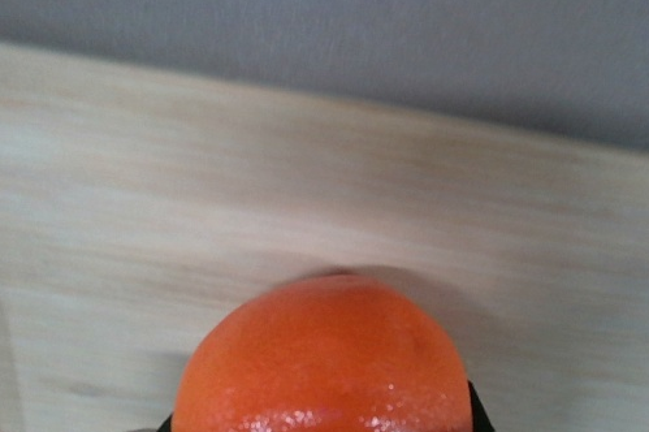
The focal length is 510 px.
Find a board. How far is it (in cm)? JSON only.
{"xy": [132, 201], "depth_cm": 15.0}
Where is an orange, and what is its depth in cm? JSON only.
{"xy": [321, 413], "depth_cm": 10.9}
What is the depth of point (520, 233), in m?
0.151
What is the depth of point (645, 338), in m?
0.160
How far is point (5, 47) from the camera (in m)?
0.140
